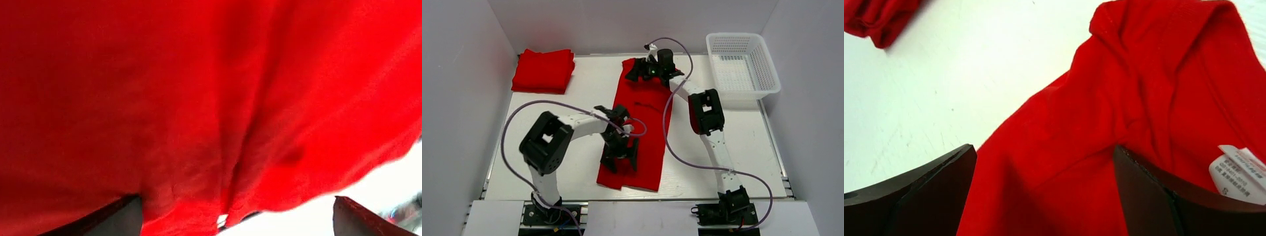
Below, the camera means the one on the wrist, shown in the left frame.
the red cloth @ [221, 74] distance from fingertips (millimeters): 67
